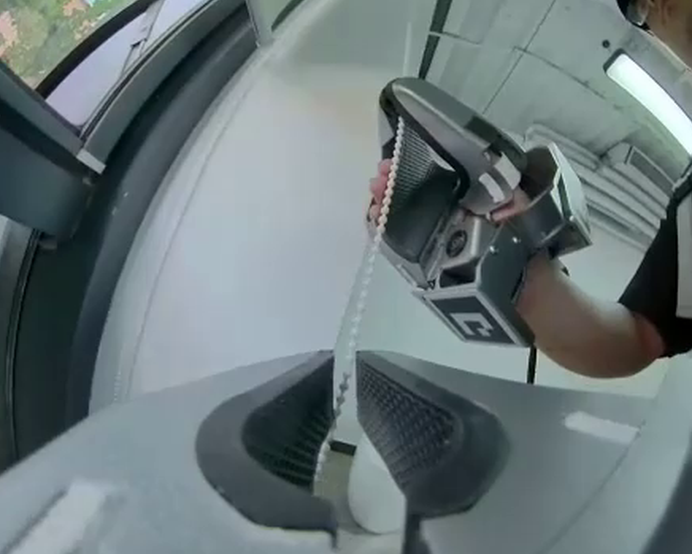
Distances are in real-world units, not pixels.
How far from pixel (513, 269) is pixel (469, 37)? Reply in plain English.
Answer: It comes to 181 centimetres.
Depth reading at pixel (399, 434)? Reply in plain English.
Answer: I'd estimate 9 centimetres.
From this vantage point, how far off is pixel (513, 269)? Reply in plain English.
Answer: 13 centimetres.
